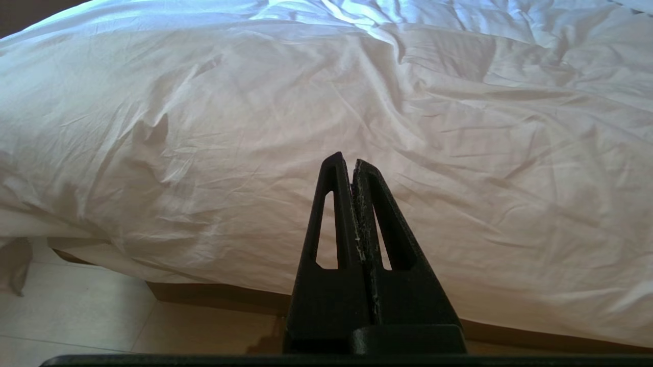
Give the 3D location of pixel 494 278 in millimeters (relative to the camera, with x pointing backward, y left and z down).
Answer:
(-384, -192, 105)

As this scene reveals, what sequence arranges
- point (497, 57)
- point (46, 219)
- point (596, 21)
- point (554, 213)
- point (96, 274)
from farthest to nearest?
point (96, 274) → point (596, 21) → point (497, 57) → point (46, 219) → point (554, 213)

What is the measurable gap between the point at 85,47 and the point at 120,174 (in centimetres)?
23.3

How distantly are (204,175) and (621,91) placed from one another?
595 mm

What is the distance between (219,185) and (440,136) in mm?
277

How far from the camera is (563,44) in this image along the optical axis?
2.050 ft

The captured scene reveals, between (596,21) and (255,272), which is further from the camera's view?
(596,21)

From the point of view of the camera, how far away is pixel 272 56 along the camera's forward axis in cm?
51.8

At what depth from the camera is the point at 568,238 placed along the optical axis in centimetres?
38.3

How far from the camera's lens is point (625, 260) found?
1.280ft

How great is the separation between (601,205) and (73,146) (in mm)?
649

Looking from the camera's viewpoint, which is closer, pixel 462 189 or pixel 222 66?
pixel 462 189

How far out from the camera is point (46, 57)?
1.594ft

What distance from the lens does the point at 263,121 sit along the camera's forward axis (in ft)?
1.325

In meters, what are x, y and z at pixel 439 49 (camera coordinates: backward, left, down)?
(-0.554, -0.187, -0.231)

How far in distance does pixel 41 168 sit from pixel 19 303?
66.6cm

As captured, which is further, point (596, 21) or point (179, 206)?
point (596, 21)

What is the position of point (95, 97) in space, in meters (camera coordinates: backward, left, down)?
(-0.437, 0.304, -0.119)

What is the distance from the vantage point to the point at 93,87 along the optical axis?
0.445 m

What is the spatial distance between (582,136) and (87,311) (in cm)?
107.1

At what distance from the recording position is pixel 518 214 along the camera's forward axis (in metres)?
0.378

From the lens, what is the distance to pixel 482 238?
1.238 ft

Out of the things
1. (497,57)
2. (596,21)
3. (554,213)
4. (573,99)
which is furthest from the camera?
(596,21)
